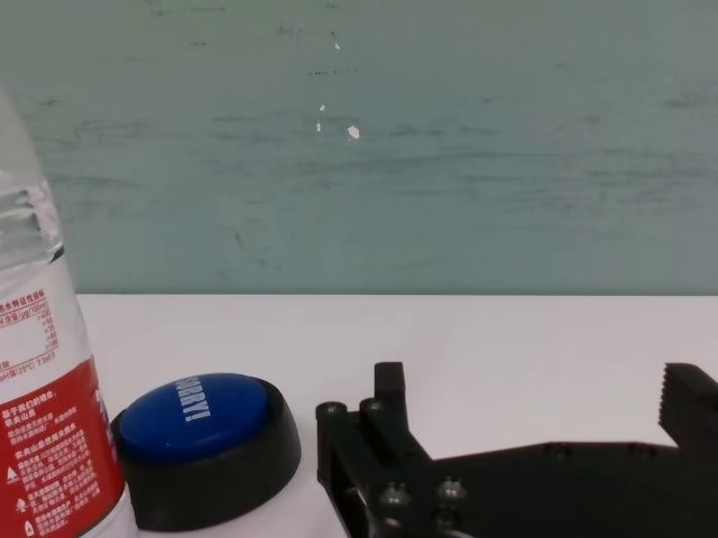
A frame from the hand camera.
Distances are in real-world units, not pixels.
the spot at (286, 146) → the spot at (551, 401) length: 270 mm
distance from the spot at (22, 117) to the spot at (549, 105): 412 mm
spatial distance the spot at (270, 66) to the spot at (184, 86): 71 mm
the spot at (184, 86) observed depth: 507 mm
